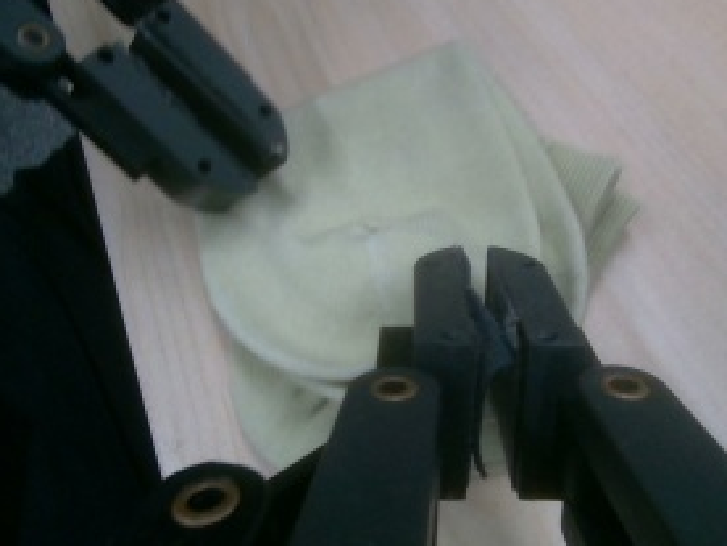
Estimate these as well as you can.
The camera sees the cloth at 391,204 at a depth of 13 cm.
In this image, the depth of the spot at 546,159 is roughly 12 cm.
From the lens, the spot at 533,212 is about 11 cm away.
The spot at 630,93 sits 15 cm from the camera.
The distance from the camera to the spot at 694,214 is 13 cm.
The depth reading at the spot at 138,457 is 23 cm.
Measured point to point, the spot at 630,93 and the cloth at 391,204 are 8 cm apart.
